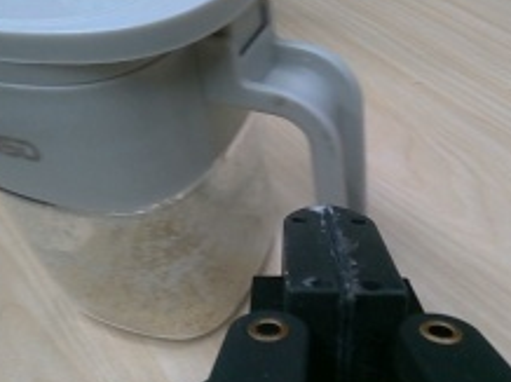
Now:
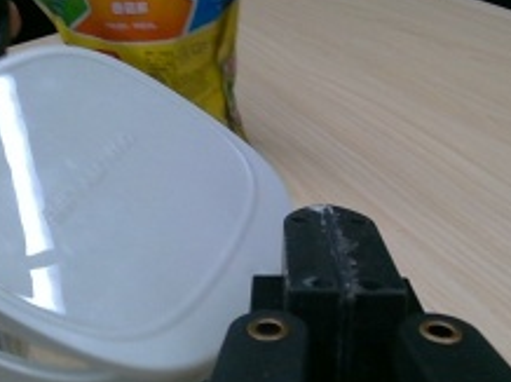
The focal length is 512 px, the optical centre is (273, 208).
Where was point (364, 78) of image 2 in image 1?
out of view
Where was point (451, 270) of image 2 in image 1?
[468, 118]
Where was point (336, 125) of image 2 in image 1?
out of view
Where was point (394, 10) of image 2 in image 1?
out of view
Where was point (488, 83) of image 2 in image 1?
out of view
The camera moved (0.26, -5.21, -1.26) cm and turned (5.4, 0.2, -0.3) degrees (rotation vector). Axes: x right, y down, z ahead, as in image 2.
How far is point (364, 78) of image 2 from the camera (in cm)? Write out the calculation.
In image 1: out of view, so can't triangulate
Estimated depth ≈ 42.0 cm
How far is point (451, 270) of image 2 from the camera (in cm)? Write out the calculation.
In image 1: (468, 118)
Lens distortion: small
With the camera's turn undone = (468, 118) rotated by (-5.4, -0.2, 0.3) degrees = (464, 168)
Parallax in y = 168 − 270 = -102 px
Pixels from centre = 168 − 208 = -40 px
Depth = (focal length × move down − pixels from centre × move ahead) ÷ parallax = (512 × (-5.21) − (-40) × (-1.26)) ÷ (-102) = (-2667.52 − 50.4) ÷ (-102) = -2717.92 ÷ (-102) = 26.6 cm
